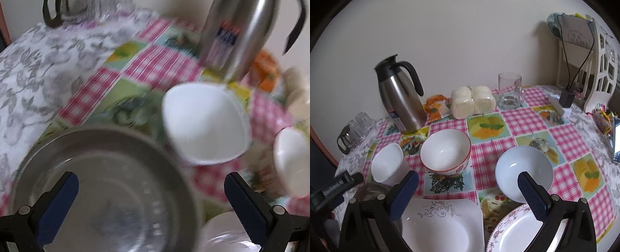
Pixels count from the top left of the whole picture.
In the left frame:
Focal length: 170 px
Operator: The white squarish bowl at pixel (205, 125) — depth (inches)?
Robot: 10.4 inches
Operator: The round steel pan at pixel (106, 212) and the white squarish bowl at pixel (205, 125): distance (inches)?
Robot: 7.5 inches
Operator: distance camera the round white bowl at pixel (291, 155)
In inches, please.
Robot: 9.2 inches
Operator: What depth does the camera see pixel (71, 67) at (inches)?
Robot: 11.5 inches
